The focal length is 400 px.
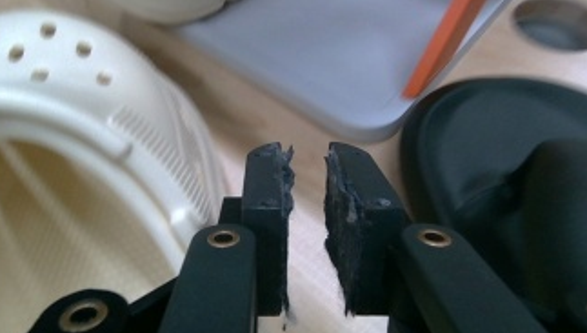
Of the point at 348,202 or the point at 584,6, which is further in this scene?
the point at 584,6

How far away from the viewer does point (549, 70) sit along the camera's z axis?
0.218m

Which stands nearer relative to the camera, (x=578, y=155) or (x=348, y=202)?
(x=348, y=202)

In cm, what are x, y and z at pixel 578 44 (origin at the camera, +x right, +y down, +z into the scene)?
(16.5, -7.1, 23.4)

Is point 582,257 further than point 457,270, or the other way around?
point 582,257

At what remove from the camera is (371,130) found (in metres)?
0.190

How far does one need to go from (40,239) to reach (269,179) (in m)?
0.151

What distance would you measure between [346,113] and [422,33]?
0.071 meters

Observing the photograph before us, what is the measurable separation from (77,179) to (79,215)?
0.020 metres

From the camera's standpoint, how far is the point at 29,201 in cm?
19.1

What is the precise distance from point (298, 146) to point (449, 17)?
0.090 meters

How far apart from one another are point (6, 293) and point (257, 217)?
157 millimetres

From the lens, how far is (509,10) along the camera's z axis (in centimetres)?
24.3

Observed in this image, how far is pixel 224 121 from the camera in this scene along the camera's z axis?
0.211 metres

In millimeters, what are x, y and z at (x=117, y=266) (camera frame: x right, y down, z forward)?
(-78, 44, 172)

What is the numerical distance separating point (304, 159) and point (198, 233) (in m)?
0.126

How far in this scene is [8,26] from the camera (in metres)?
0.161

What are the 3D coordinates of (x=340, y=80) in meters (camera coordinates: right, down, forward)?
(0.024, -0.044, 0.206)

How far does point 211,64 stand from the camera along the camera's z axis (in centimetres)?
23.4

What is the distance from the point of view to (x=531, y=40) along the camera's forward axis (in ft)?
0.757

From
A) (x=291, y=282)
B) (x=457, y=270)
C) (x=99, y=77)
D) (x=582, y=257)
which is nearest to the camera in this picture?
(x=457, y=270)

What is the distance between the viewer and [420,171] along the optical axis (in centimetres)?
16.7

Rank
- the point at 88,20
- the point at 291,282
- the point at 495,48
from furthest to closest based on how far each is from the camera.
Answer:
the point at 88,20 → the point at 495,48 → the point at 291,282
